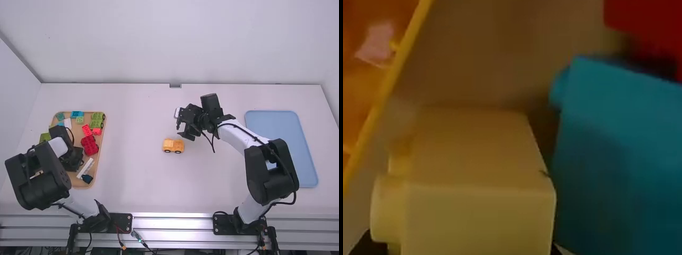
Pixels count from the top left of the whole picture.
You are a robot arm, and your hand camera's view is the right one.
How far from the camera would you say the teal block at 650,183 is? The camera is 7.6 centimetres from the teal block at 650,183.
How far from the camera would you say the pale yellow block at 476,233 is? The camera is 6.1 centimetres from the pale yellow block at 476,233.
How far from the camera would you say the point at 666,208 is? The camera is 7.6 centimetres from the point at 666,208.
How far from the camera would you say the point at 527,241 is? The camera is 6.2 centimetres from the point at 527,241.
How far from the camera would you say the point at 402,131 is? The camera is 9.4 centimetres from the point at 402,131.
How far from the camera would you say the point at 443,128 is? The camera is 8.0 centimetres from the point at 443,128.
